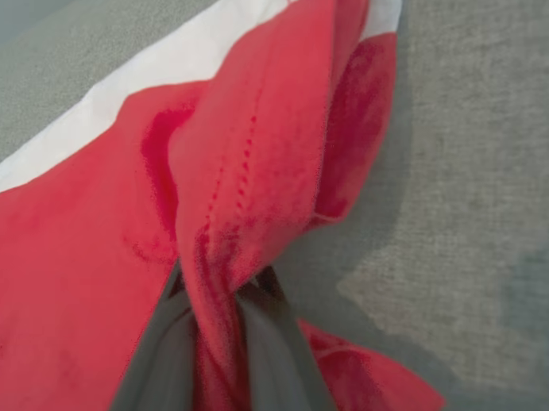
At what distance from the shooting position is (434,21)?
0.353 feet

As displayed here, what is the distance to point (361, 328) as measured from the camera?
100 mm

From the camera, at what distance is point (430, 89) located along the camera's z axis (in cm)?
10.4

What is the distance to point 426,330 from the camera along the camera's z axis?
0.306 ft

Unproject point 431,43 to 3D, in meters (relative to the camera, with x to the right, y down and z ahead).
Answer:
(0.039, -0.041, 0.107)

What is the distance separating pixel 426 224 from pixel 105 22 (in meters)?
0.195

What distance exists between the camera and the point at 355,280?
0.102 m

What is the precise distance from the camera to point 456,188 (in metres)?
0.097

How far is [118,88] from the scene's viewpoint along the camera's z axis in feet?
0.552

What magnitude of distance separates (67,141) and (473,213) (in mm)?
171

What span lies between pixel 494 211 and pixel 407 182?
0.019 meters

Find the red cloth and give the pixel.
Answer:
[33, 304]

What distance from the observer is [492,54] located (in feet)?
0.326

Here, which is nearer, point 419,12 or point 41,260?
point 419,12

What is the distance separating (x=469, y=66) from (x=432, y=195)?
0.106 ft

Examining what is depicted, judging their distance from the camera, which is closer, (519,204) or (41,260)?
(519,204)

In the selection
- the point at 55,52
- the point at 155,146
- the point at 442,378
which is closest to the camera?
the point at 442,378

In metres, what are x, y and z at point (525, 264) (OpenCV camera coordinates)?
(0.050, 0.012, 0.088)
